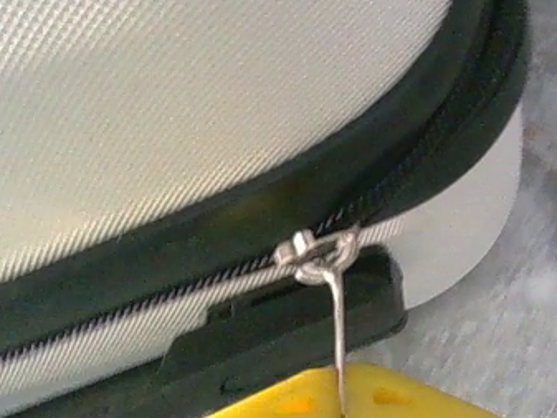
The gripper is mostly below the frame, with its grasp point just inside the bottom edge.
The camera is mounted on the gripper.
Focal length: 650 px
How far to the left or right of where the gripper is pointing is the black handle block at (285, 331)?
Left 11 mm
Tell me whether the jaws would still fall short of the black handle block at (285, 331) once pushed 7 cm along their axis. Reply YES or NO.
NO
